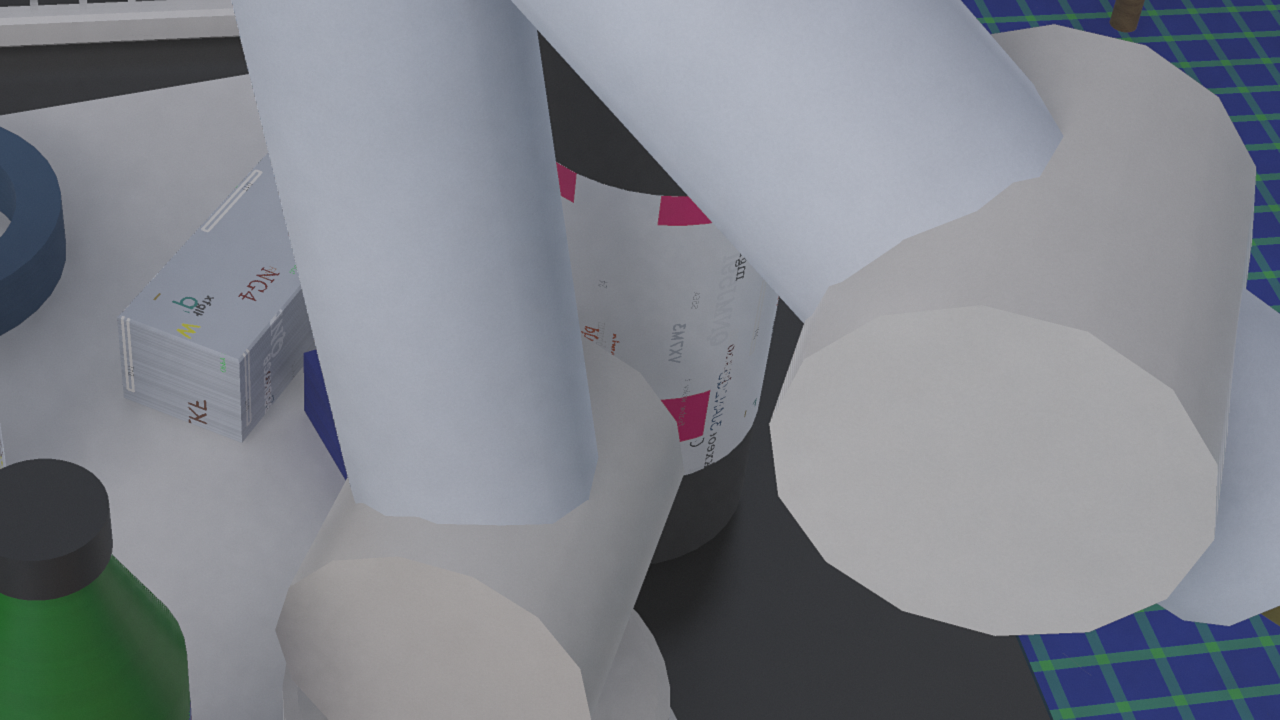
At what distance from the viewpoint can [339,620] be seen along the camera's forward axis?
56.9 centimetres

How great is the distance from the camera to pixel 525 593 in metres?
0.55

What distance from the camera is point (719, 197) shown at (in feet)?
1.42

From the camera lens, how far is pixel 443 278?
19.91 inches

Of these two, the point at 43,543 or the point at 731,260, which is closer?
the point at 43,543

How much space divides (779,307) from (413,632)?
0.981ft

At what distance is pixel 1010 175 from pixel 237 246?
1.308ft

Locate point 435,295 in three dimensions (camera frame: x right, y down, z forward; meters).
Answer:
(-0.046, -0.015, 0.509)

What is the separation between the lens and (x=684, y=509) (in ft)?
2.35

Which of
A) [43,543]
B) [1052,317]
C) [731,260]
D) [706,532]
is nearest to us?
[1052,317]

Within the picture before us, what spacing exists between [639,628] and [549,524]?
108 mm

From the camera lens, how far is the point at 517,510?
0.56 metres

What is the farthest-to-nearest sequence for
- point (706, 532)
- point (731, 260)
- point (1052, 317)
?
1. point (706, 532)
2. point (731, 260)
3. point (1052, 317)

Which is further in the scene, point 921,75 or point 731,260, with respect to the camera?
point 731,260

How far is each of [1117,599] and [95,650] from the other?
8.79 inches

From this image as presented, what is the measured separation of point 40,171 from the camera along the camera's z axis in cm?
80.3

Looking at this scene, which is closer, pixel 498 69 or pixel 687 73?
pixel 687 73

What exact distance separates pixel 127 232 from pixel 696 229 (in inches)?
10.93

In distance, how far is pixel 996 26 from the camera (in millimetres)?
2266

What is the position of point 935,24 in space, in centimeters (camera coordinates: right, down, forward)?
(5.6, -6.3, 42.3)

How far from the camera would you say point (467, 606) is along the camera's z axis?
0.55 meters

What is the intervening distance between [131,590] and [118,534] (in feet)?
0.69

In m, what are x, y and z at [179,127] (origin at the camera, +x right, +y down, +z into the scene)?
(-0.177, -0.090, 0.867)
